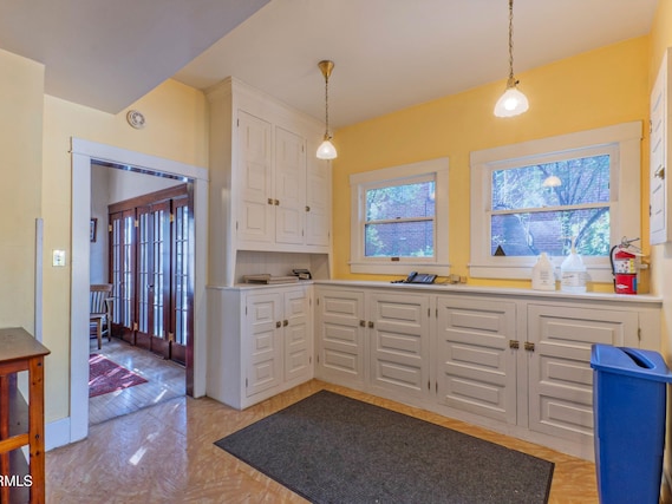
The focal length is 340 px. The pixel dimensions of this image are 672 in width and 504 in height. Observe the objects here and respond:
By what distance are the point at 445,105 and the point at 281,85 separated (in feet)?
5.05

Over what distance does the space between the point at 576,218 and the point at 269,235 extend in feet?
8.48

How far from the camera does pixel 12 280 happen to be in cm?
178

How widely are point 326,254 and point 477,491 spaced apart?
103 inches

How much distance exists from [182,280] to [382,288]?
8.11ft

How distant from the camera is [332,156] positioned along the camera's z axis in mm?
2637

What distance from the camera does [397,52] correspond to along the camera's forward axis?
2545 millimetres

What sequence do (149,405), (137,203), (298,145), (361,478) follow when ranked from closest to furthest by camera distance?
1. (361,478)
2. (149,405)
3. (298,145)
4. (137,203)

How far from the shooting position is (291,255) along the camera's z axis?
3.91 meters

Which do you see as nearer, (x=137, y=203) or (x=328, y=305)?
(x=328, y=305)

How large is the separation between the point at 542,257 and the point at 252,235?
242cm

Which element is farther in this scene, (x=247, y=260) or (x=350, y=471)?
(x=247, y=260)

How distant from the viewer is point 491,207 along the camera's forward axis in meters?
3.05

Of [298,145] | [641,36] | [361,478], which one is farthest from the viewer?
[298,145]

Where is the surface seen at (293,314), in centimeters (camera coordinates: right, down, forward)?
(-43, 62, 335)

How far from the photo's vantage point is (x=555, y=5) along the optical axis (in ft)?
6.92

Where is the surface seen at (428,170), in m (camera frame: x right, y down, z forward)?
(0.89, -0.79, 3.31)

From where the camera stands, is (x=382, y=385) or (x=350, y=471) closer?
(x=350, y=471)

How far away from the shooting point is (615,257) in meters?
2.38

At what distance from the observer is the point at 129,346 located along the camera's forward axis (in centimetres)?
475

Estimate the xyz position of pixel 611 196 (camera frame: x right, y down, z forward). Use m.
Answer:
(2.02, -0.41, 2.56)

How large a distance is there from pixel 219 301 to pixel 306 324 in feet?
3.09

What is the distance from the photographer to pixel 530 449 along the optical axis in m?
2.34
